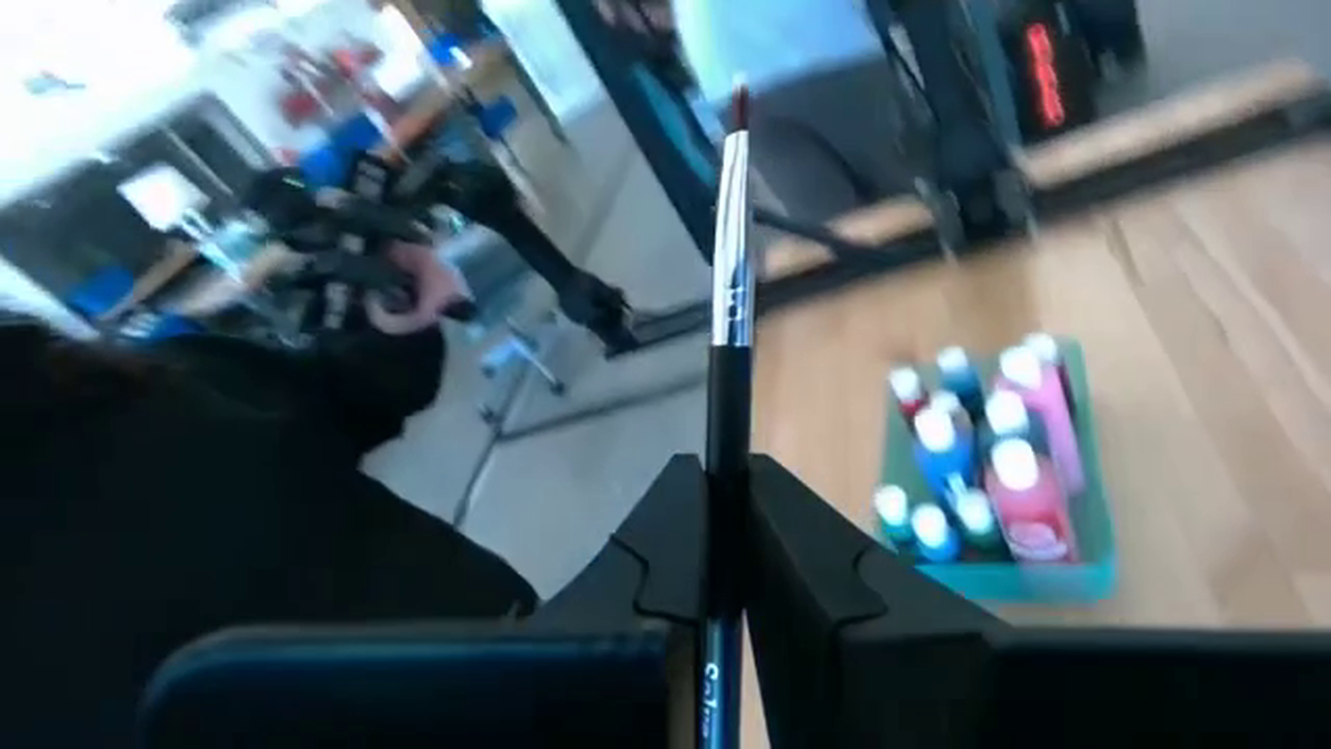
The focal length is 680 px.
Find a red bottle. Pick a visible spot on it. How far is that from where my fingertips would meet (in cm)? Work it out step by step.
Where the fingertips would meet: at (727, 483), depth ≈ 10.9 cm
Red bottle: at (1024, 487), depth ≈ 48.5 cm
Ahead = object depth - fingertip depth = 48.5 - 10.9 = 37.6 cm
Right of the fingertips ≈ 25.1 cm
Down from the fingertips ≈ 6.8 cm
Straight-line distance = √(ahead² + right² + down²) = √(37.6² + 25.1² + 6.8²) = 45.7 cm
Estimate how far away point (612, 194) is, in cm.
432.8
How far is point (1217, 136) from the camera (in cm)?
82.6
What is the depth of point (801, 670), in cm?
7.0
